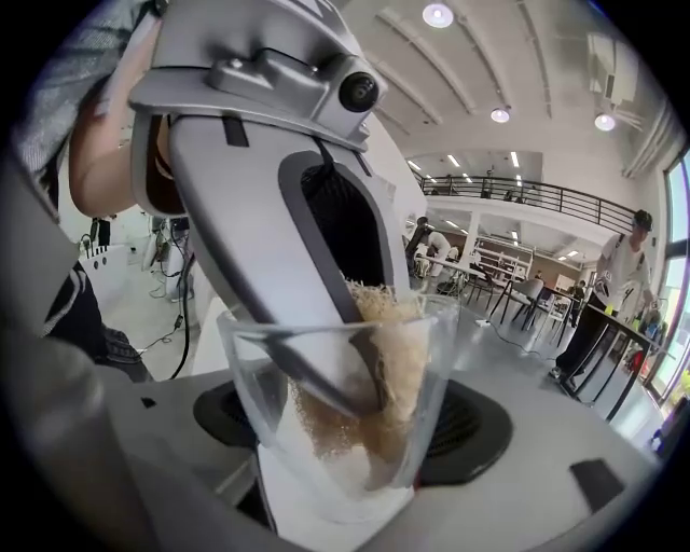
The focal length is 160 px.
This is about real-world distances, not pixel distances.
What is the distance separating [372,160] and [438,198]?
153.86 inches

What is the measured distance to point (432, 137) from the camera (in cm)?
474.1

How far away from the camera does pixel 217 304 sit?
1.411 ft

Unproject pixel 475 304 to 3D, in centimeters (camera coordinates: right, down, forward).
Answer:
(224.2, 42.7, 236.8)

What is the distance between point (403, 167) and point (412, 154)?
417.1 centimetres

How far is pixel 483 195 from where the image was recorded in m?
4.125

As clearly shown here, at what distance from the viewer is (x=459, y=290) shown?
9.171ft

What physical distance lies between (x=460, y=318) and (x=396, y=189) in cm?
286.6

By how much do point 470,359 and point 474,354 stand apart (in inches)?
4.80

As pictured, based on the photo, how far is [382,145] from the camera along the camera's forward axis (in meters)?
2.700

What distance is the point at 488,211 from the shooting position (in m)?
3.851

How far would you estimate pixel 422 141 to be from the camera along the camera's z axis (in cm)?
514.0

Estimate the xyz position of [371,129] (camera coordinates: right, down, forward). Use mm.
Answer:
(490, -2898, 2477)

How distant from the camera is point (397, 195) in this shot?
327.0cm

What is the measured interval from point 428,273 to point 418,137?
19.315 feet

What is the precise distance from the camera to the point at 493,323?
1.714 meters

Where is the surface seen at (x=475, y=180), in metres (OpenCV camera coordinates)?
(4.577, -3.502, 4.317)
